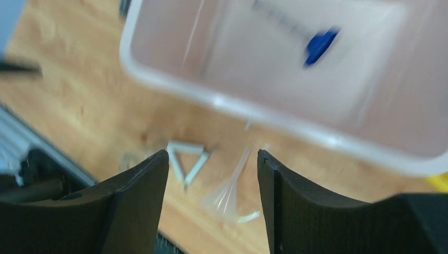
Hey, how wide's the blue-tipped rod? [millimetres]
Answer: Approximately 24 millimetres.
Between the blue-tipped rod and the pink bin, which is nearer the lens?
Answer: The pink bin.
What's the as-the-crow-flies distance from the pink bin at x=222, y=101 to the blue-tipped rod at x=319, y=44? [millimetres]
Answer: Approximately 164 millimetres.
